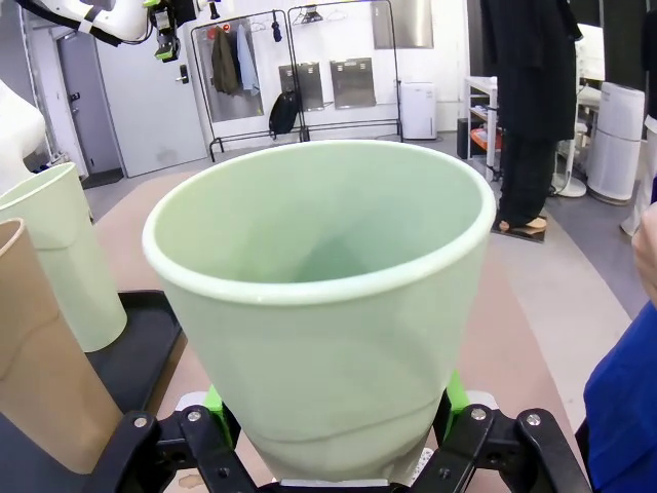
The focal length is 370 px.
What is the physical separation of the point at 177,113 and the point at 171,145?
373 millimetres

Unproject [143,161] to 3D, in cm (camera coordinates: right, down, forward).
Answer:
(-216.9, -111.3, 382.2)

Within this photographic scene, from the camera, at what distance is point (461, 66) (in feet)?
10.744

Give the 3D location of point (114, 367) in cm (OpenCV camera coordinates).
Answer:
(-18.5, 9.3, 27.2)

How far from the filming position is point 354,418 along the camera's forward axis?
8.0 centimetres

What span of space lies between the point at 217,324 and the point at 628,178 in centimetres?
292.1

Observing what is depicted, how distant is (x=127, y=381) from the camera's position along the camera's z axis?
10.16 inches

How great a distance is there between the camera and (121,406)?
0.778 feet

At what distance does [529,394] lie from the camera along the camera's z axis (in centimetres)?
21.4

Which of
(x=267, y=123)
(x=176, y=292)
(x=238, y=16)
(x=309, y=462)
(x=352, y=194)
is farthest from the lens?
(x=267, y=123)

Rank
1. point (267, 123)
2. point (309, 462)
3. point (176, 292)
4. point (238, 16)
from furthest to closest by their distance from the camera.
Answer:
1. point (267, 123)
2. point (238, 16)
3. point (309, 462)
4. point (176, 292)

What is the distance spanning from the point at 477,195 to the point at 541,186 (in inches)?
79.56

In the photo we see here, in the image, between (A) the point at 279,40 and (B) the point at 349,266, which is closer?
(B) the point at 349,266

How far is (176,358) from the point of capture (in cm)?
28.0

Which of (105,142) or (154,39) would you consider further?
(105,142)

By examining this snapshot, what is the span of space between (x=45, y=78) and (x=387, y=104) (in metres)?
4.295

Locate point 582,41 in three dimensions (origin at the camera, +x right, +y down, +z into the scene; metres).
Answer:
(1.727, -1.488, 1.816)

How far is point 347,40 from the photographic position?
3.215m

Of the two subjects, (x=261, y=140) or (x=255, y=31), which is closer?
(x=255, y=31)

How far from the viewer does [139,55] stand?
317.4 centimetres

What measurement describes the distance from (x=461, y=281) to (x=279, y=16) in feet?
12.610

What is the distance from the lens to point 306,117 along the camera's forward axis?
12.063ft

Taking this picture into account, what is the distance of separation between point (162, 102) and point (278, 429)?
4.196m
